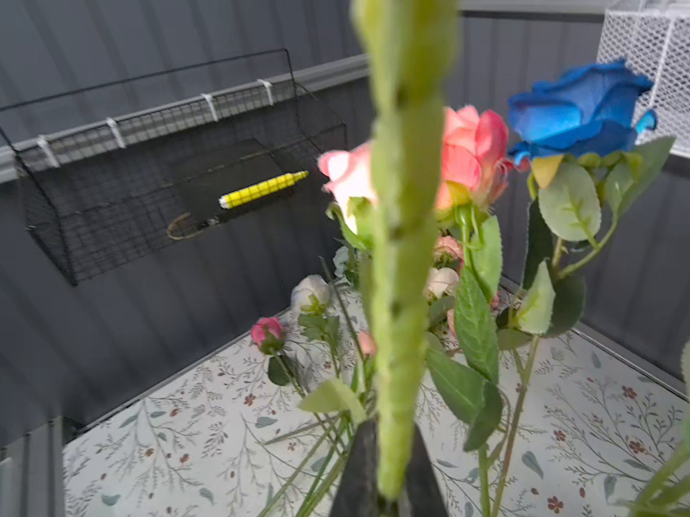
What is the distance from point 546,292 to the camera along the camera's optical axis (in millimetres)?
181

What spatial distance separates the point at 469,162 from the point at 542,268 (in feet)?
0.223

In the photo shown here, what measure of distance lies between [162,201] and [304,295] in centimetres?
27.0

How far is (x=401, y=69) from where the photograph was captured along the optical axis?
4.2 cm

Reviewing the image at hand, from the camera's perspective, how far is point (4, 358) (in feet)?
1.981

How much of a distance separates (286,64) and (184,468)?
1.894 ft

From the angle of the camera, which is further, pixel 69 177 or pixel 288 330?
pixel 288 330

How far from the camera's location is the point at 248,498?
20.32 inches

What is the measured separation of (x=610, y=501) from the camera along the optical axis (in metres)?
0.419

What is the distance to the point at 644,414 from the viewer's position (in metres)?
0.475

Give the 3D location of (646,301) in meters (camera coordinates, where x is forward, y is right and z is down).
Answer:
(0.511, 0.446, 0.060)

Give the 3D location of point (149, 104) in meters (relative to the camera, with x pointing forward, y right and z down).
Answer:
(0.546, -0.265, -0.201)

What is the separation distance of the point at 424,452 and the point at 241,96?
23.41 inches

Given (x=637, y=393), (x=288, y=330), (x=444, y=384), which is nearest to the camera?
(x=444, y=384)

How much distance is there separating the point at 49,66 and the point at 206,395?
18.50 inches

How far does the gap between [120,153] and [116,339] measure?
0.970ft

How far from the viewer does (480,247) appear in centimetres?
20.8

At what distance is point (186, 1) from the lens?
20.34 inches

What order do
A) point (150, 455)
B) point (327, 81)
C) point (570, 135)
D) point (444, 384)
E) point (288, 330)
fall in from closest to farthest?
point (570, 135)
point (444, 384)
point (150, 455)
point (327, 81)
point (288, 330)

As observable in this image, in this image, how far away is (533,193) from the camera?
194 mm

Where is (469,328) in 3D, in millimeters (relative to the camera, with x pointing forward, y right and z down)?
(201, 68, 35)

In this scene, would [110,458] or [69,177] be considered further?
[110,458]

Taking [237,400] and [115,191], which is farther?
[237,400]
